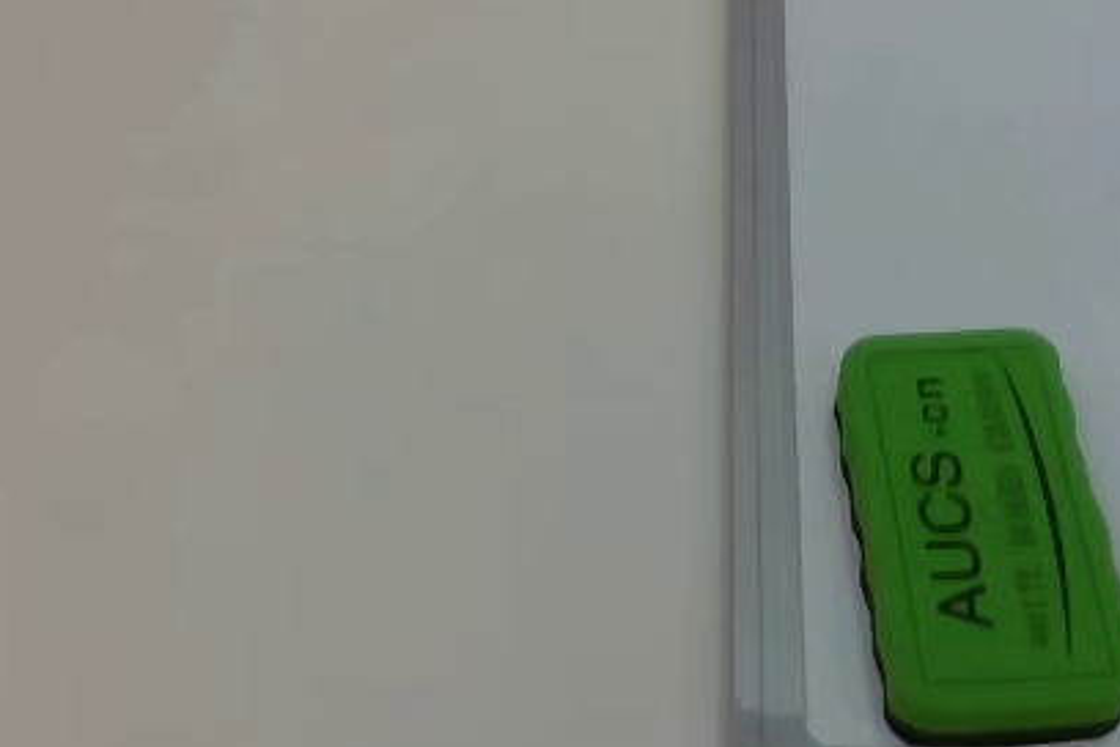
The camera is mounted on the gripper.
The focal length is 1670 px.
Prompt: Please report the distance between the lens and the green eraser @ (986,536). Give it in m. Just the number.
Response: 0.382

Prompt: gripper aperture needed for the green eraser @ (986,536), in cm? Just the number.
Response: 5.7

